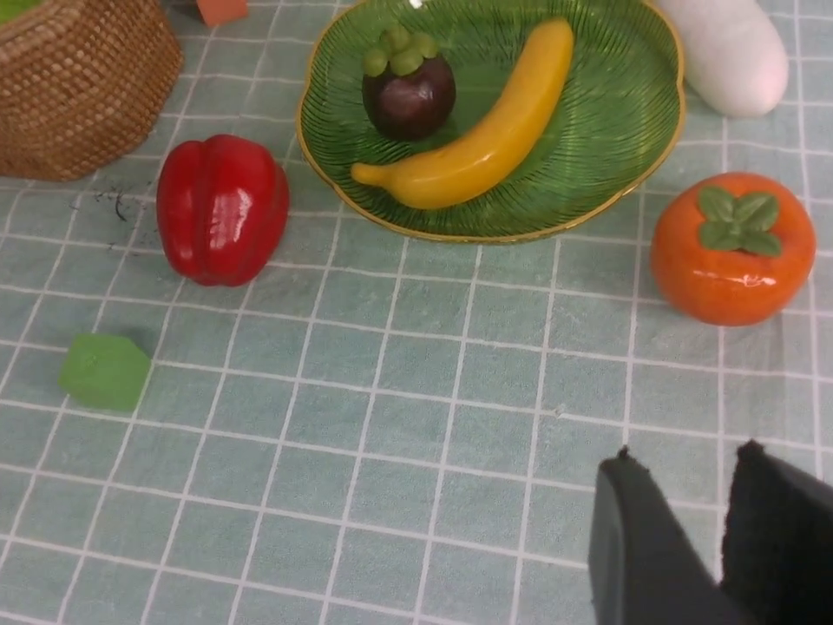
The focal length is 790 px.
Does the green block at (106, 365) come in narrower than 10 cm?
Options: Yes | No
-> Yes
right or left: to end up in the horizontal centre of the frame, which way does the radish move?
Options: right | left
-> left
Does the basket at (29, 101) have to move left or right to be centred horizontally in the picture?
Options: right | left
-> right
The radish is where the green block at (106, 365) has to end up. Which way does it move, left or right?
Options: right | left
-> right
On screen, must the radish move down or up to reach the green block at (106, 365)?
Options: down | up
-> down
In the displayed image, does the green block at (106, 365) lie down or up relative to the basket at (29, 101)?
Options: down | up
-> down
